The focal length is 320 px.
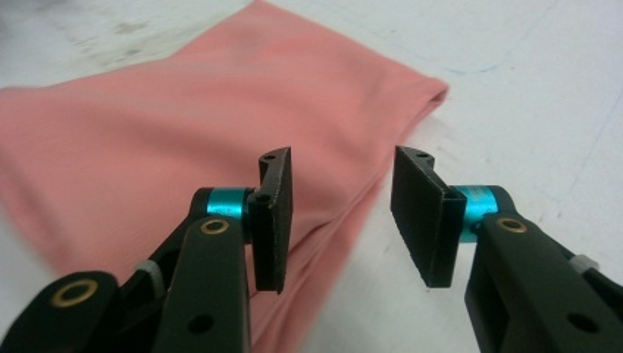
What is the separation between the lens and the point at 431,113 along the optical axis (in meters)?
0.192

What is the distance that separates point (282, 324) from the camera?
12.4 cm

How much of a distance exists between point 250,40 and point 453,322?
0.639 feet

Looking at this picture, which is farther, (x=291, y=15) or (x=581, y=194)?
(x=291, y=15)

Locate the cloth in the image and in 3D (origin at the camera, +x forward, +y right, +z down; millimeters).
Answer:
(149,140), at (150, -76, -17)

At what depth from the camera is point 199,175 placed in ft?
0.493

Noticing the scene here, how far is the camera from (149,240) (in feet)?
0.409

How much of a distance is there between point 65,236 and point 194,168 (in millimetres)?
56

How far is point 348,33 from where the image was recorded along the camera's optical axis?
235mm

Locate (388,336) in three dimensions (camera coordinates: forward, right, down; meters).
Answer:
(0.124, 0.030, 0.062)

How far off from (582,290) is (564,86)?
0.715 ft

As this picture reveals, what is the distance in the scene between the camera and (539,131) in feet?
0.617

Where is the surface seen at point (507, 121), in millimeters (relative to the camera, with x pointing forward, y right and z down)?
(192, 119, -33)

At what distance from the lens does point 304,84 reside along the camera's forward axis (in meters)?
0.185

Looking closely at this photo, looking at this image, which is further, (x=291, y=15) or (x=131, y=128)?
(x=291, y=15)

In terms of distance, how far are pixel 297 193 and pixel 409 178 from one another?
0.203 feet

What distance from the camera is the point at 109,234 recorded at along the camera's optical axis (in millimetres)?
124

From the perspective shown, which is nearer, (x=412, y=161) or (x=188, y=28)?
(x=412, y=161)
